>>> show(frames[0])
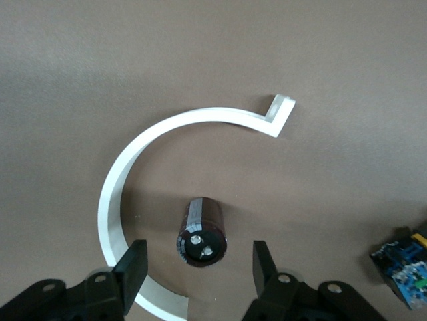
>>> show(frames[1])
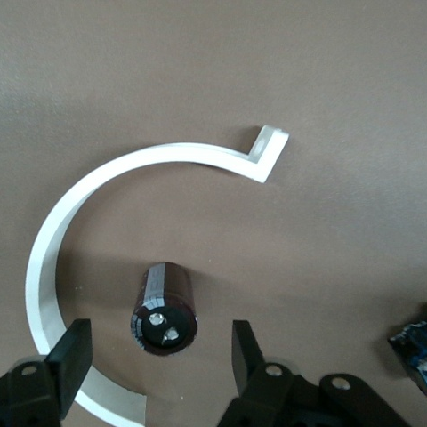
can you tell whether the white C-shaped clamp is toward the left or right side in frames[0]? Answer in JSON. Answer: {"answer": "left"}
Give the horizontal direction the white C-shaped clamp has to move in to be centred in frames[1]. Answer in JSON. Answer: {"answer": "right"}
